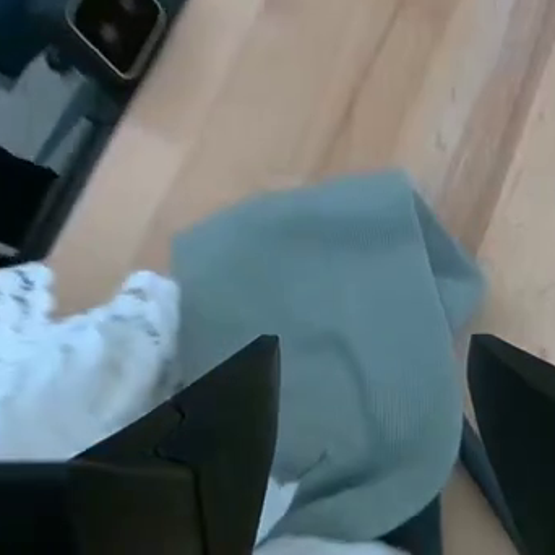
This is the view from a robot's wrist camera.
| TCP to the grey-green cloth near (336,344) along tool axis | 6.0 cm. |
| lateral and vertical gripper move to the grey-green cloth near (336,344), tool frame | Left 0.6 cm, down 3.1 cm. |
